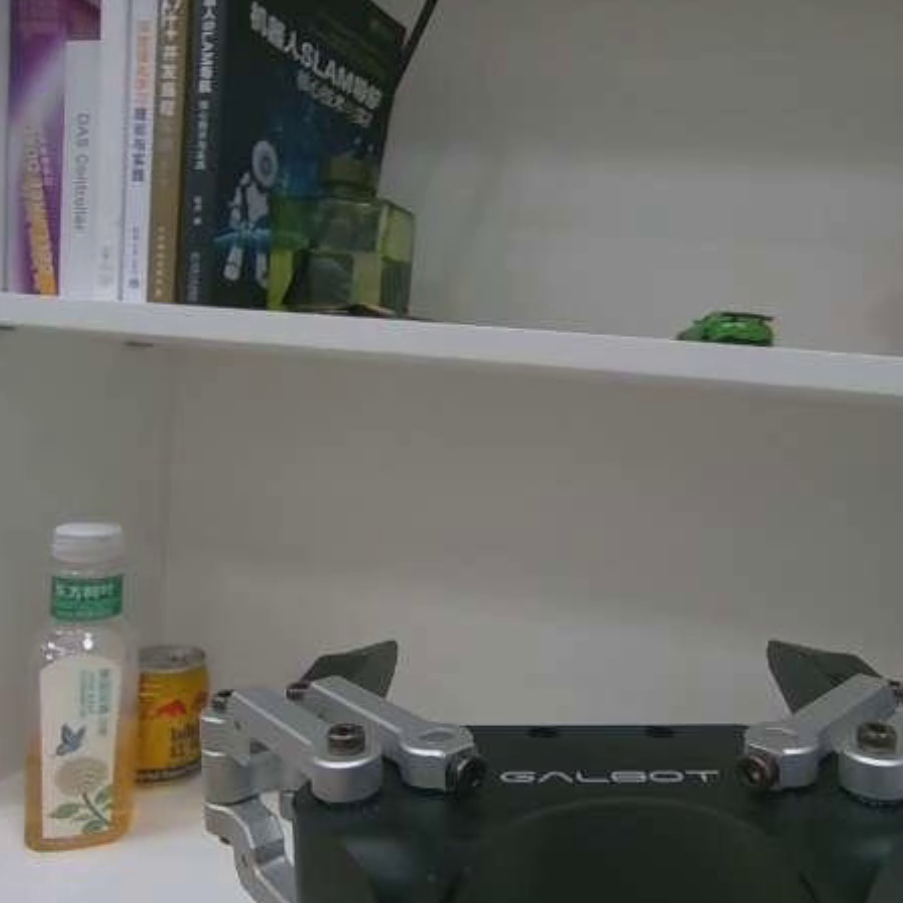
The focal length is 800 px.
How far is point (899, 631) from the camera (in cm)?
60.6
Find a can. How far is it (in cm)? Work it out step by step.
Location: (170, 700)
Edges: (171, 781), (174, 646)
Apparent size = sqrt((174 - 171)^2 + (781 - 646)^2) = 135 px
Actual size ≈ 9.8 cm
Distance from the camera = focal length * actual size / apparent size = 800 * 9.8 / 135 = 58.1 cm
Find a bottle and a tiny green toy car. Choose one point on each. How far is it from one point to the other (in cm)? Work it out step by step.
Bottle: pixel (81, 756), depth ≈ 48.9 cm
Tiny green toy car: pixel (722, 327), depth ≈ 43.6 cm
Gap in the image plane ≈ 46.3 cm
Depth gap = 48.9 - 43.6 = 5.3 cm
Straight-line distance = sqrt(gap in the image plane^2 + depth gap^2) = sqrt(46.3^2 + 5.3^2) = 46.6 cm
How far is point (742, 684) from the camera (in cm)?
63.2
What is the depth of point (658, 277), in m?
0.62
